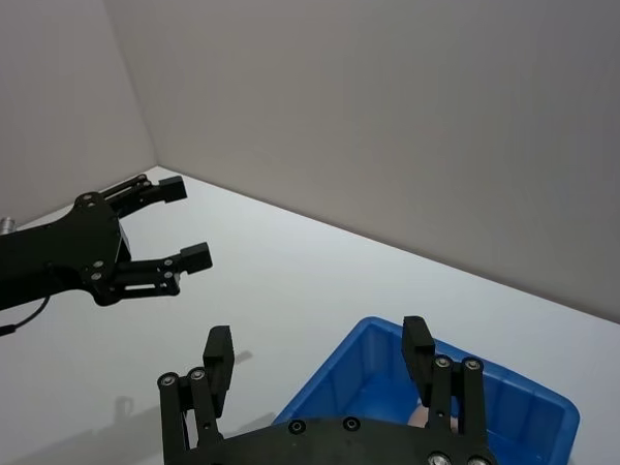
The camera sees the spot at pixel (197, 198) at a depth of 29.7 in.
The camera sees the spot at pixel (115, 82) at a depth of 31.5 in.
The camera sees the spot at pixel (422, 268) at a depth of 21.4 in.
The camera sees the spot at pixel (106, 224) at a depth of 10.7 in.
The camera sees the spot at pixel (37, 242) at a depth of 10.1 in.
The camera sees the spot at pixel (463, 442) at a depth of 4.2 in.
